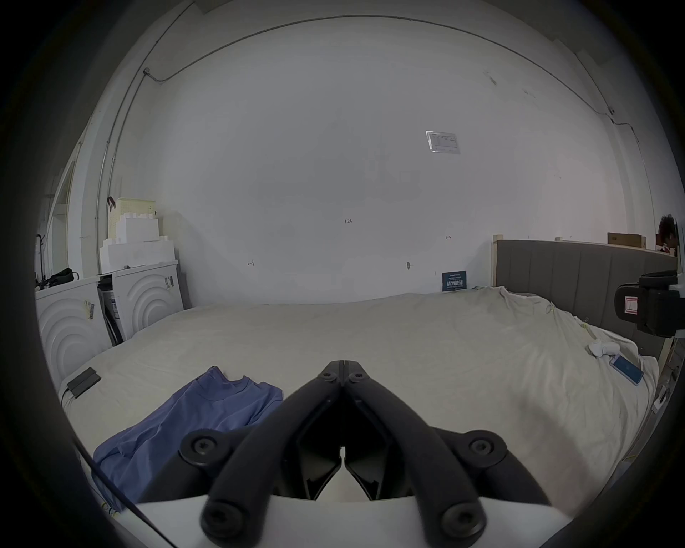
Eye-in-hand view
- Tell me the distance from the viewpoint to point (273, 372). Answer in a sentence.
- The depth at point (273, 372) is 48.2 centimetres.
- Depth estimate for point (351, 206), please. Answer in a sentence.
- The camera is separated from point (351, 206) by 113.1 centimetres.
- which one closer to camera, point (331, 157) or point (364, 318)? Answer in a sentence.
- Between point (331, 157) and point (364, 318), the one closer to the camera is point (364, 318).
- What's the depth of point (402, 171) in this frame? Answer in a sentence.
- In this image, the depth of point (402, 171) is roughly 108.1 centimetres.
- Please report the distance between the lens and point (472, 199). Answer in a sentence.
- Relative to the camera, point (472, 199) sits at a depth of 107.5 centimetres.
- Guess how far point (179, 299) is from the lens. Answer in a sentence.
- Looking through the camera, point (179, 299) is about 112.3 centimetres away.
